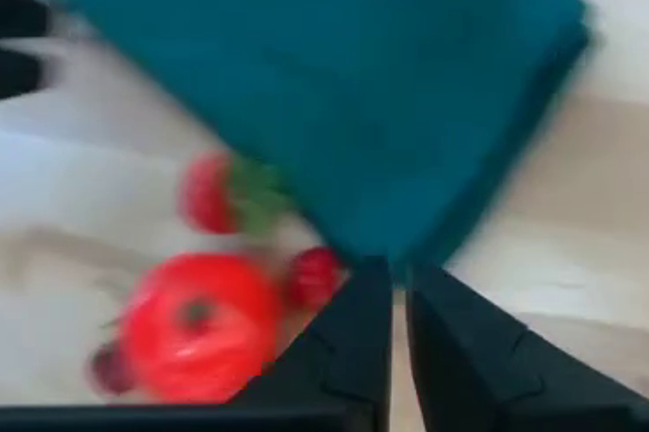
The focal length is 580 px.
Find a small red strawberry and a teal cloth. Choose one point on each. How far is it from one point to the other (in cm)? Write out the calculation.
Small red strawberry: pixel (314, 274), depth ≈ 20.8 cm
Teal cloth: pixel (362, 36), depth ≈ 20.6 cm
Gap across the image ≈ 8.7 cm
Depth gap = 20.8 − 20.6 = 0.2 cm
Straight-line distance = √(gap across the image² + depth gap²) = √(8.7² + 0.2²) = 8.7 cm
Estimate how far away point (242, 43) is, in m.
0.223
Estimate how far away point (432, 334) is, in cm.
8.5
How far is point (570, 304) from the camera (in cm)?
19.4
